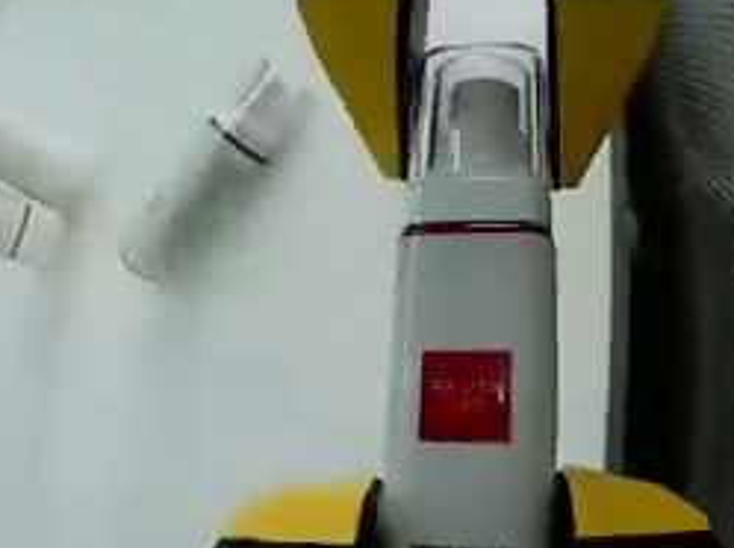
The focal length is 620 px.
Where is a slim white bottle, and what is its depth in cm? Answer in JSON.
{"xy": [473, 337], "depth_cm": 10.2}
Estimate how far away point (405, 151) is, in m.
0.13
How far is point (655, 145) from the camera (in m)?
0.21
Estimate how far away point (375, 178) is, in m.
0.25
